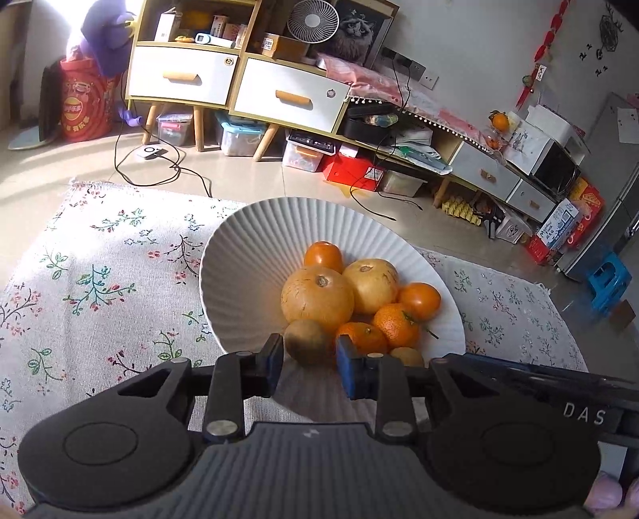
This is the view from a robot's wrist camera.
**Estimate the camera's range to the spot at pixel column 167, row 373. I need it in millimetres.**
Approximately 86 mm

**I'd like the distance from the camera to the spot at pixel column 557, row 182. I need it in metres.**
Approximately 1.166 m

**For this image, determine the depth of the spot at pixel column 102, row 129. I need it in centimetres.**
Approximately 83.4 cm

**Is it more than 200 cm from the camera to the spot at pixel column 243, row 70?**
No

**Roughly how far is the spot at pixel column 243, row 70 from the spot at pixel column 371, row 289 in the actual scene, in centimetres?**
Approximately 87.5 cm

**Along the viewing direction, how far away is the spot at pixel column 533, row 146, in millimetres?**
Approximately 1072 mm

